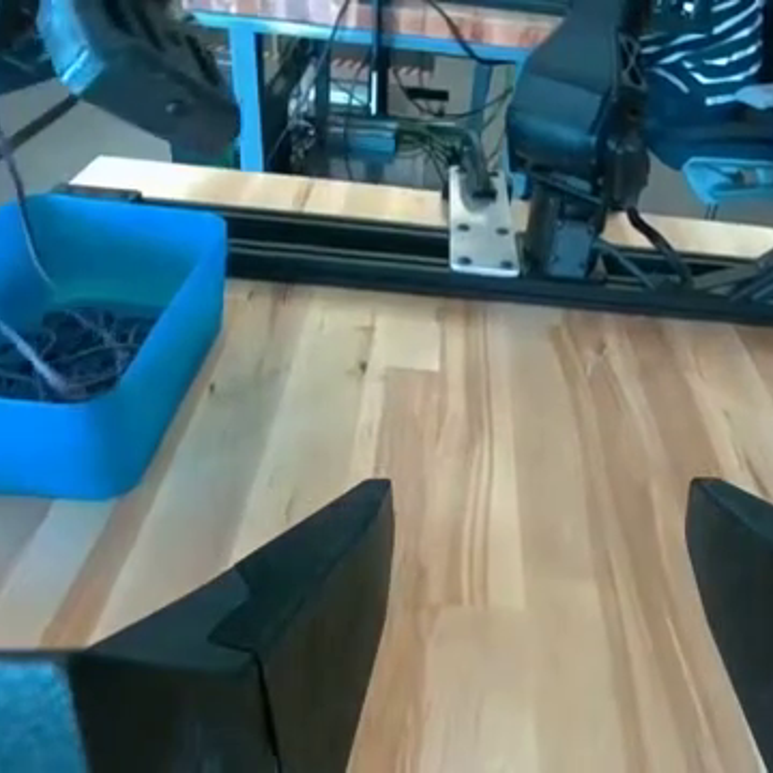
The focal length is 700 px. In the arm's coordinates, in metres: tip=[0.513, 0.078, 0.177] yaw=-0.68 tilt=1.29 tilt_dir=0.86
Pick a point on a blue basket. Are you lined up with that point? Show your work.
Blue basket: at (20, 344)
Spot straight below the gripper: below the image
Offset right in the image ≈ -0.260 m
Offset up in the image ≈ 0.249 m
Image right, in the arm's axes = (cos(yaw), sin(yaw)) = (cos(-0.68), sin(-0.68)) = (0.778, -0.629)
Image up, in the arm's axes = (-sin(yaw), cos(yaw)) = (0.629, 0.778)
Move = offset right × image right + offset up × image up = -0.260 × (0.778, -0.629) + 0.249 × (0.629, 0.778) = (-0.046, 0.357) m
New position = tip + move = (0.513, 0.078) + (-0.046, 0.357) = (0.467, 0.435) m
Length of the move = √((-0.046)² + 0.357²) = 0.360 m
Lined up (within 0.02 m)? 0.360 ≥ 0.02, so no
